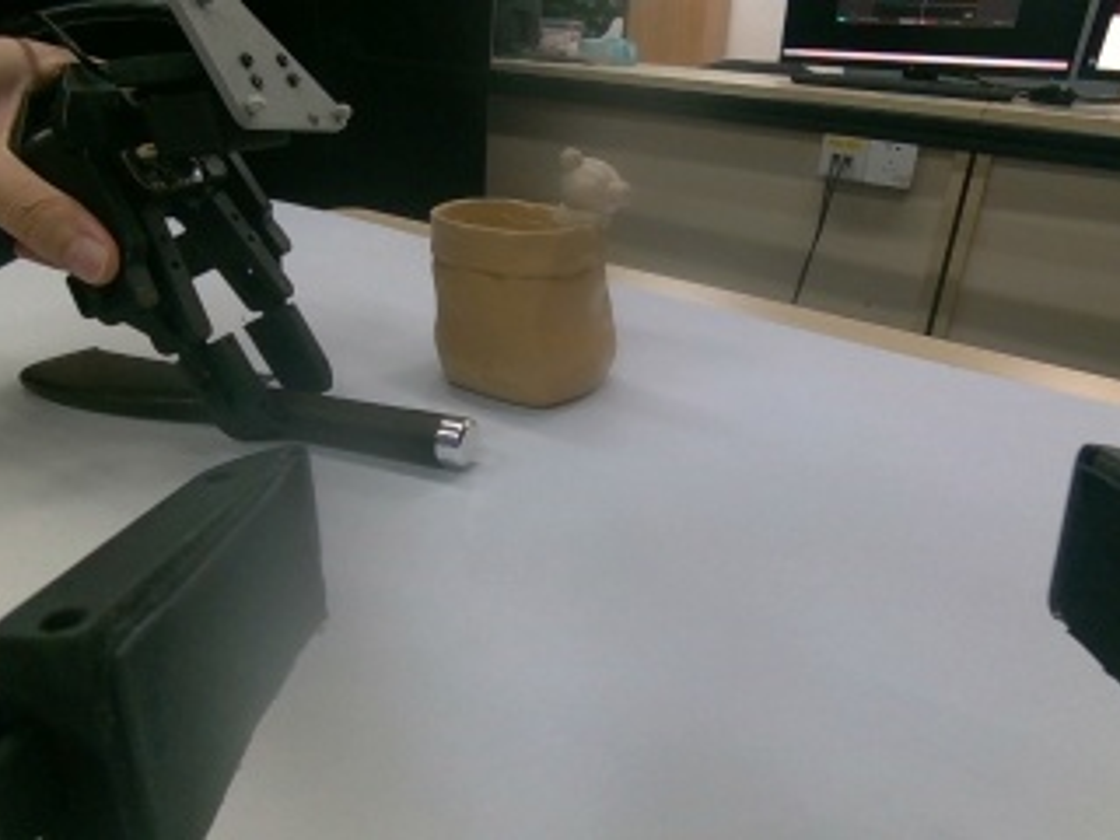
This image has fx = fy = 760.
### the cup how wide
Roughly is fine.
0.08 meters

### What's the distance between the cup at (519, 306) and the utensil at (365, 421)? Roughly is fine.
0.08 meters

